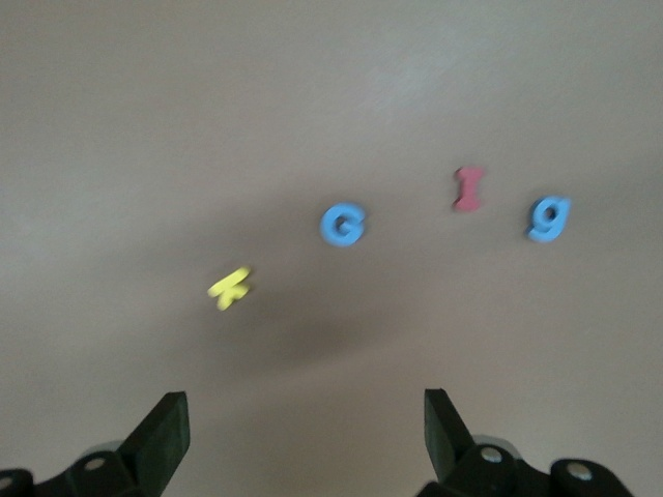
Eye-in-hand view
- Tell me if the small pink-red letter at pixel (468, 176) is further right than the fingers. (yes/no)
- yes
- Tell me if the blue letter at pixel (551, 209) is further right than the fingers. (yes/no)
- yes
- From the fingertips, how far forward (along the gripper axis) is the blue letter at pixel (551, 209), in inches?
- 5.6 in.
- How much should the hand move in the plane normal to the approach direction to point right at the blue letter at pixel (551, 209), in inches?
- 6.9 in to the right and 2.9 in up.
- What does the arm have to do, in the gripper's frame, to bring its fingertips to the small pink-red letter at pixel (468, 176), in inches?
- 4.3 in to the right, 3.9 in up and 5.4 in forward.
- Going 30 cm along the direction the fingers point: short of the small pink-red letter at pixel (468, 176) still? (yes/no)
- no
